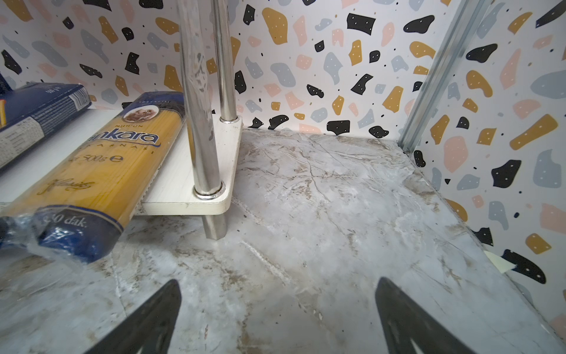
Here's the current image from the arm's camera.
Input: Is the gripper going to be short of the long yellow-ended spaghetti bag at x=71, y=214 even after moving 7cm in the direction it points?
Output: nope
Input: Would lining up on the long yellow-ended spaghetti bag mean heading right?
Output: nope
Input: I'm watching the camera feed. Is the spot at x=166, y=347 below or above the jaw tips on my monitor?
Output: below
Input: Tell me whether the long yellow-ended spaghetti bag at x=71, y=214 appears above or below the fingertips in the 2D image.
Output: above
